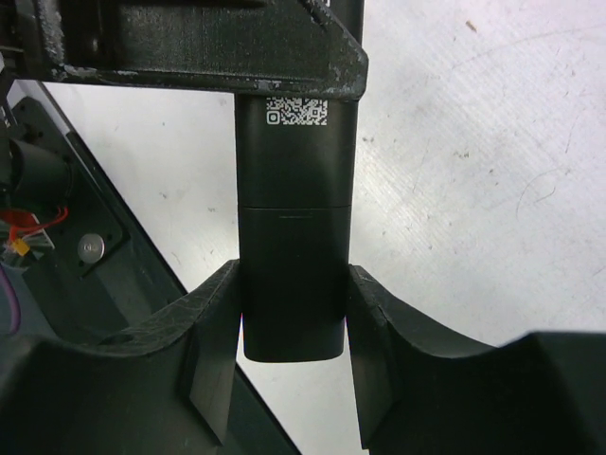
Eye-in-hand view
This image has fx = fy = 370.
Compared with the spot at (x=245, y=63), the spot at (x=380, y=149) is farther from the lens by 8.7 inches.
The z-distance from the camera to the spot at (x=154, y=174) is 14.3 inches.
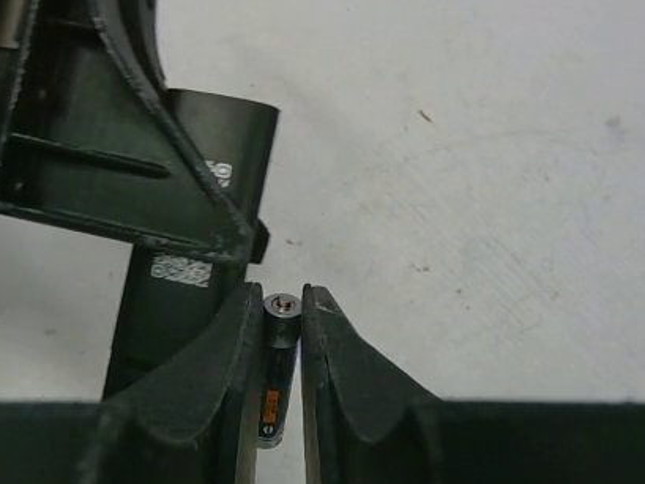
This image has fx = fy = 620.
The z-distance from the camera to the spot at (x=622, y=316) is 14.6 inches.
